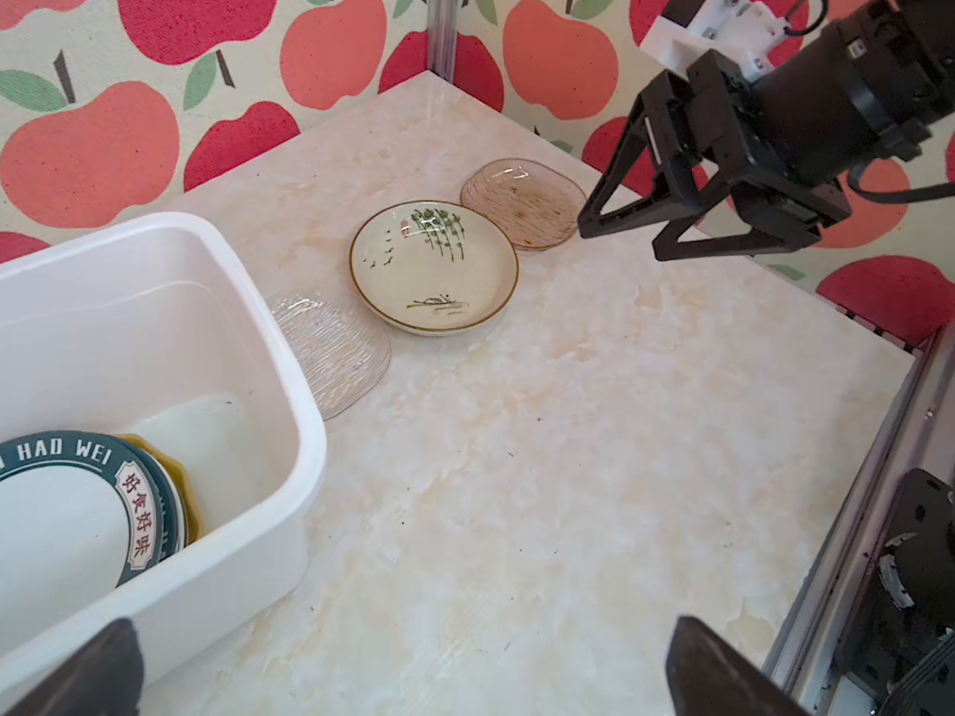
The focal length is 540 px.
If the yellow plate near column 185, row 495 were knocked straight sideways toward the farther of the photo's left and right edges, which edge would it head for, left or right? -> right
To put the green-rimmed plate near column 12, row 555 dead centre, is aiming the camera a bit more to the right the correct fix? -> no
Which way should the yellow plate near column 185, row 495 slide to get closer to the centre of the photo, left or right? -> right
